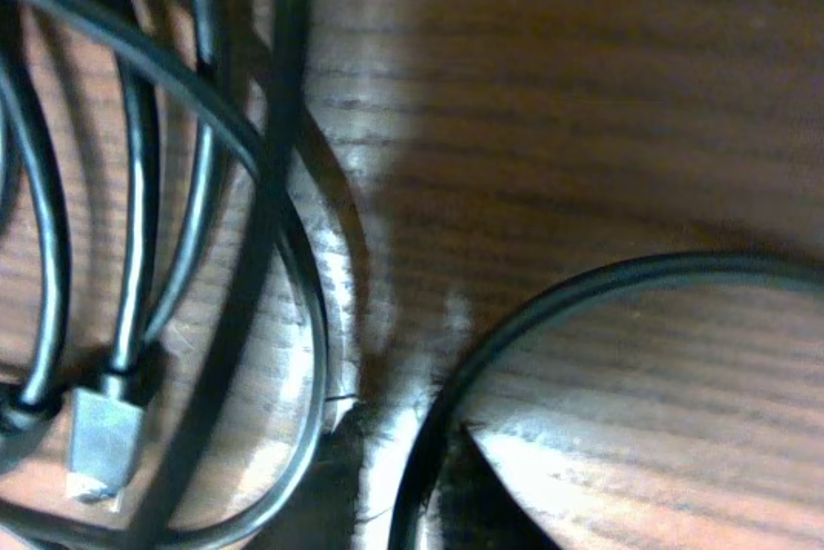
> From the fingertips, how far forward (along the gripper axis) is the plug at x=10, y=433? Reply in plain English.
Measured along the approach axis, the fingertips are short of the plug at x=10, y=433 by 0.7 cm.
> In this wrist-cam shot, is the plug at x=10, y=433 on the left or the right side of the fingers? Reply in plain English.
Relative to the gripper, the plug at x=10, y=433 is on the left.
